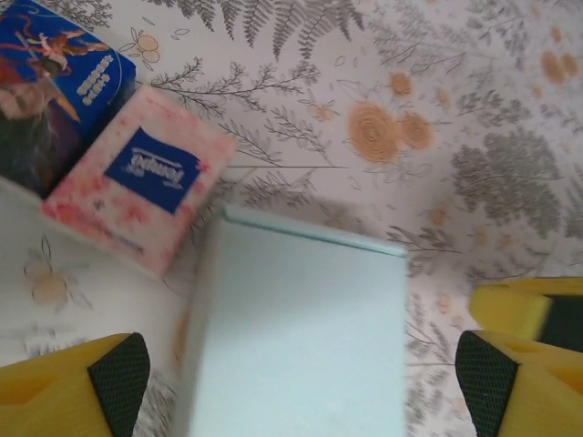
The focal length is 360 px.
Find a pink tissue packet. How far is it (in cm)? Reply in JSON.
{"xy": [136, 191], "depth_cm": 14.9}
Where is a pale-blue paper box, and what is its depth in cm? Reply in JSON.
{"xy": [301, 337], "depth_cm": 15.4}
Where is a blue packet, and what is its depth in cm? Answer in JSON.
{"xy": [55, 91], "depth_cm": 14.3}
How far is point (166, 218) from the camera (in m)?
0.15
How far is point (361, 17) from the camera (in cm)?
27.2
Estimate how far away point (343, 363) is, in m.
0.16
